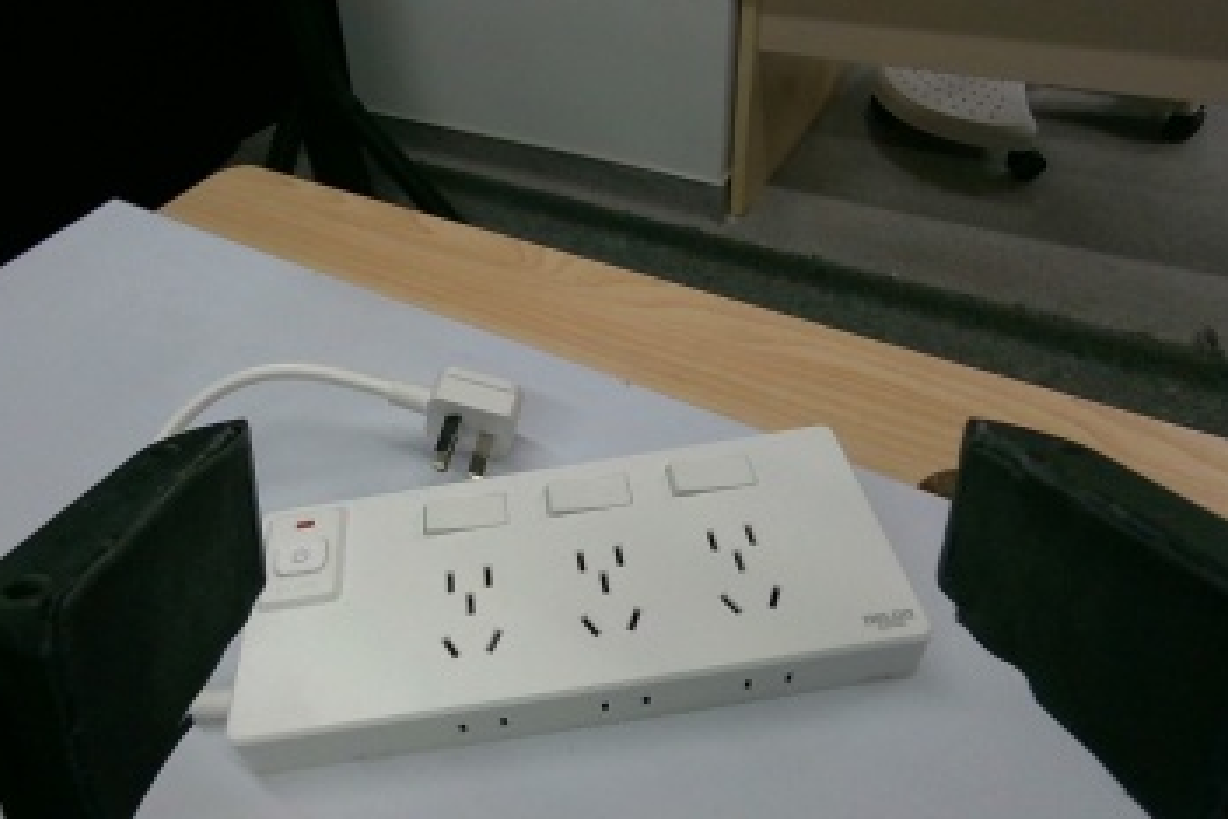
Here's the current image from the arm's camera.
Operator: How broad is the power strip at [673, 582]? [millimeters] A rough figure will do. Write numbers in words.
Robot: eighty-seven millimetres
Operator: What size is the power strip at [673, 582] along its longest edge? [millimeters] A rough figure will do. Write numbers in words.
Robot: two hundred nine millimetres
Operator: Distance between the power strip at [673, 582] and the plug at [477, 400] please
[millimeters] A rough figure will do. Write numbers in words.
Robot: one hundred three millimetres
Operator: Does the plug at [477, 400] or the power strip at [673, 582] sit farther from the camera?
Robot: the plug
